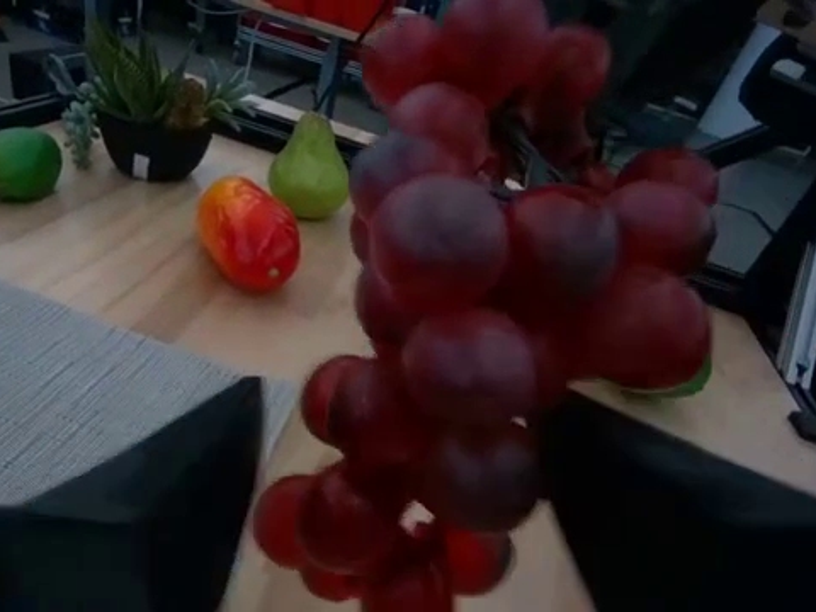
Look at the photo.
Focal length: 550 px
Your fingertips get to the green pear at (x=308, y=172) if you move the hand 4.9 centimetres to the left, 0.5 centimetres up and 39.2 centimetres forward.
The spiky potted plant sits 42.3 centimetres from the gripper's fingertips.
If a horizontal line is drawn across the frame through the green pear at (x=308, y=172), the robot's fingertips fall below it.
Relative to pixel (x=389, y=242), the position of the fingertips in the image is lower.
